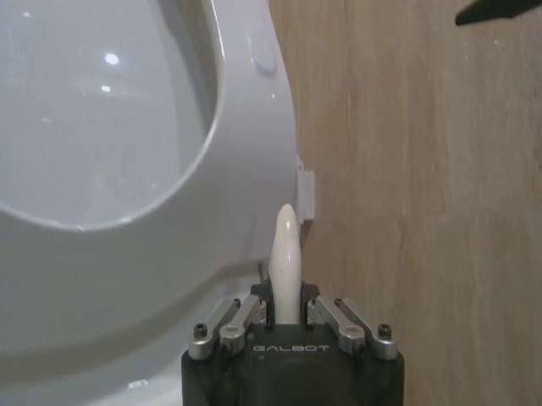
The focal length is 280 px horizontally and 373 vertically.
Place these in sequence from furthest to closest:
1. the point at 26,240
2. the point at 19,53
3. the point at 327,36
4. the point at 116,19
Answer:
the point at 327,36 > the point at 116,19 > the point at 19,53 > the point at 26,240

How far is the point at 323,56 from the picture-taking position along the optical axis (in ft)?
2.137

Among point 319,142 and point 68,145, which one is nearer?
point 68,145

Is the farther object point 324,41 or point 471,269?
point 324,41

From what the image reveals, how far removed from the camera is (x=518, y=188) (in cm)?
38.0

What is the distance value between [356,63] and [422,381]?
477 millimetres

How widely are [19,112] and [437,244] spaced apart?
1.779 feet

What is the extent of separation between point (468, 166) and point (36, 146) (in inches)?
20.90

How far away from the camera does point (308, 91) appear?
0.686 m

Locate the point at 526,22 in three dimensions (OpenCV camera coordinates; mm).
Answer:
(351, -190, 377)

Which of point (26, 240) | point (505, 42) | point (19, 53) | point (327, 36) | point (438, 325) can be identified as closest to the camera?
point (26, 240)

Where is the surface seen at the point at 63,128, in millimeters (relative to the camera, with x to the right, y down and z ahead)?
(-166, -47, 221)

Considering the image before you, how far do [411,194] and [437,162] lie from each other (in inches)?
2.33

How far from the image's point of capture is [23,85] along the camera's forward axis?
211mm

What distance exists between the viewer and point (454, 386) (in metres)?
0.445

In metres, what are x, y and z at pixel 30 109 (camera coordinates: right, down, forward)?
(-0.183, -0.056, 0.211)

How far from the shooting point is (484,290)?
0.411 metres

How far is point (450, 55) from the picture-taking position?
0.442 metres

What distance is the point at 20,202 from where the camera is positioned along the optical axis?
0.647 feet

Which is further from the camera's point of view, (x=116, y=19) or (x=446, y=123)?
(x=446, y=123)

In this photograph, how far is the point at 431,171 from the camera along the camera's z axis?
468 mm

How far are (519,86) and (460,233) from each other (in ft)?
0.566

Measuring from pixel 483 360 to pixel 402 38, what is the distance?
425 mm
